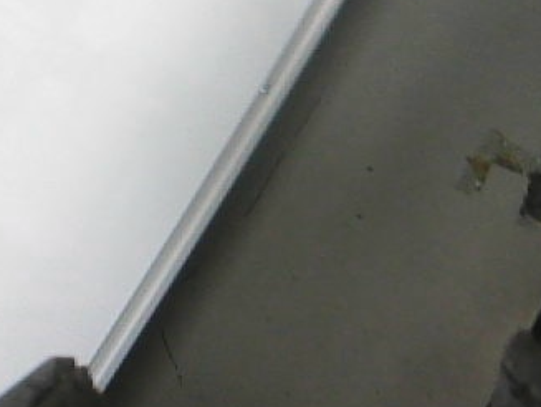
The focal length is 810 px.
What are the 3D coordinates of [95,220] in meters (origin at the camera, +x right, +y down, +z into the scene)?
(-0.087, 0.009, 0.405)

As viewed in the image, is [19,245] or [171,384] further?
[171,384]

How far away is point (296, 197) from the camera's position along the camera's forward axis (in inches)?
43.37

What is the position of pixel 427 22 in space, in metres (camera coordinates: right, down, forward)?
(0.218, -0.250, 1.127)

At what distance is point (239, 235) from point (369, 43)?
1.060 feet

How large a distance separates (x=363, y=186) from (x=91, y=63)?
0.74 meters

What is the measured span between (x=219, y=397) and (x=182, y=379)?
5.5 centimetres

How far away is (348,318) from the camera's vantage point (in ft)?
3.45

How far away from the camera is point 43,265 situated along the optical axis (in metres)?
0.39

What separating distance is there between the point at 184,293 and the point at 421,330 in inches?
12.58

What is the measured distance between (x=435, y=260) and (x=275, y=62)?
2.154ft

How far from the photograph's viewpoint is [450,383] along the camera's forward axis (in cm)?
101.0

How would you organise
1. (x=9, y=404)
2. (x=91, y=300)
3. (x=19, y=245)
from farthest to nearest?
(x=91, y=300)
(x=19, y=245)
(x=9, y=404)

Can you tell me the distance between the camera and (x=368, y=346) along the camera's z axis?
3.407 ft

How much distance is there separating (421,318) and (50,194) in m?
0.73

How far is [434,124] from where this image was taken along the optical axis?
3.586ft

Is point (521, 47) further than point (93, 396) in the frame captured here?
Yes

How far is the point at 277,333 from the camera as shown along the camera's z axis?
1.06m

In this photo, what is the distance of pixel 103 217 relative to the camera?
40.7cm

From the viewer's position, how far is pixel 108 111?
39.1cm

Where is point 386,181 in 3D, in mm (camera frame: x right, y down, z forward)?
(156, -30, 1086)

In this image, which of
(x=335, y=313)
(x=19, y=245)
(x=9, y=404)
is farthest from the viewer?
(x=335, y=313)

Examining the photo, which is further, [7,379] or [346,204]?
[346,204]
